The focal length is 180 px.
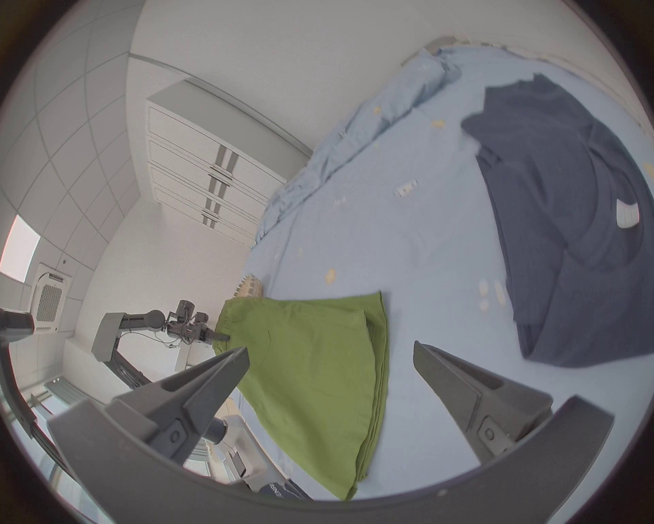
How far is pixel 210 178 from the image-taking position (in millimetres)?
1471

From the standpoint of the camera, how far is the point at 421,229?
0.251 m

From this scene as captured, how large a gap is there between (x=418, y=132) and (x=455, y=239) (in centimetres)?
33.2

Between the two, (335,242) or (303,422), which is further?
(335,242)

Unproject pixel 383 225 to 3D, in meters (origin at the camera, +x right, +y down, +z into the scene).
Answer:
(0.108, -0.071, 0.322)

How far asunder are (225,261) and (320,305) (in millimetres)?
3059

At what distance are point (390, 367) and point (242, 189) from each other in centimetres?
186.8

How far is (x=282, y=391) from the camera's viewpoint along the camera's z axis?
0.301 metres

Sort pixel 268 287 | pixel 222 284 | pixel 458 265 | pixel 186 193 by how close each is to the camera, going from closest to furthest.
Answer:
pixel 458 265
pixel 268 287
pixel 186 193
pixel 222 284

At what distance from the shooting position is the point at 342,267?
365 mm

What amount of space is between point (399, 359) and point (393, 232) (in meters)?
0.201

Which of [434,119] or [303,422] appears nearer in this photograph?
[303,422]

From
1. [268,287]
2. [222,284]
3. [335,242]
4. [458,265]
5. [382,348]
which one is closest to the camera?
[458,265]

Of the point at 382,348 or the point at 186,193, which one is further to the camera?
the point at 186,193

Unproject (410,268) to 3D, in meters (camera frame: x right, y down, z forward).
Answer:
(0.121, 0.008, 0.239)

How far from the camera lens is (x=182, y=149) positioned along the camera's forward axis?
3.825 ft

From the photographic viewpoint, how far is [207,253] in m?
2.731

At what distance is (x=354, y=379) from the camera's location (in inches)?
8.66

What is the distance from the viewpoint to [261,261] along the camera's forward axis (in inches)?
38.16

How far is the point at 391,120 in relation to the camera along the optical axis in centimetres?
45.8

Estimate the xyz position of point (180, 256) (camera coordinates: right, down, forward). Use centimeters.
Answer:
(-253.9, -12.4, 253.8)

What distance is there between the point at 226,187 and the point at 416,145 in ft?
5.931

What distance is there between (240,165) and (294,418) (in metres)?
1.689
